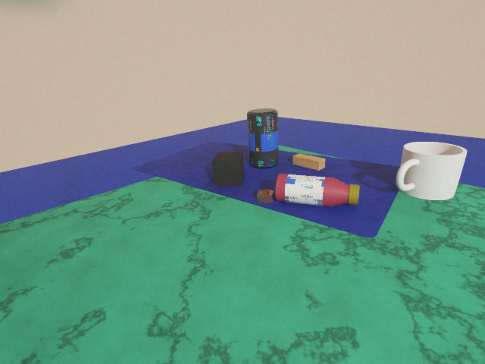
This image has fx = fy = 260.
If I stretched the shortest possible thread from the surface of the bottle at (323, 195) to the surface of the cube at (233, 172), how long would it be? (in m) 0.085 m.
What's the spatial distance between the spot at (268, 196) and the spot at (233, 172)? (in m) 0.099 m.
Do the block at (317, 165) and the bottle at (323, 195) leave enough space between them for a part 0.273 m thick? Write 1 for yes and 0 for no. 0
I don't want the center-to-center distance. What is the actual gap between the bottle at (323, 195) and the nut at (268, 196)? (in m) 0.008 m.
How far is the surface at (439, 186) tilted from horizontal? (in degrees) 89 degrees.
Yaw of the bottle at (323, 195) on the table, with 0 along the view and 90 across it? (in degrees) 66 degrees.
